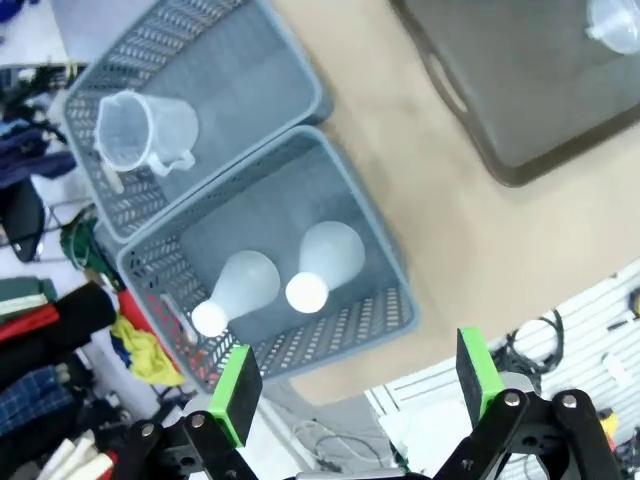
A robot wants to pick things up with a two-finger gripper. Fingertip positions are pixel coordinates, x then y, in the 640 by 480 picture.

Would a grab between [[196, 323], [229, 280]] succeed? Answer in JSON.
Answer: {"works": true}

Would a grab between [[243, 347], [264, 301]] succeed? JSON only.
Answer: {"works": false, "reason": "misses"}

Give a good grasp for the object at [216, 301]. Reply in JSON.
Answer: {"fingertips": [[188, 298], [245, 335]]}

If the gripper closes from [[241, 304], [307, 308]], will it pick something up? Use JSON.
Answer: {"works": false, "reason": "finger_hits_object"}

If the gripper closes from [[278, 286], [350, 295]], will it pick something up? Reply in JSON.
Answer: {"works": true}

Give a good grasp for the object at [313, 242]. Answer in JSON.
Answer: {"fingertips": [[299, 243], [342, 310]]}

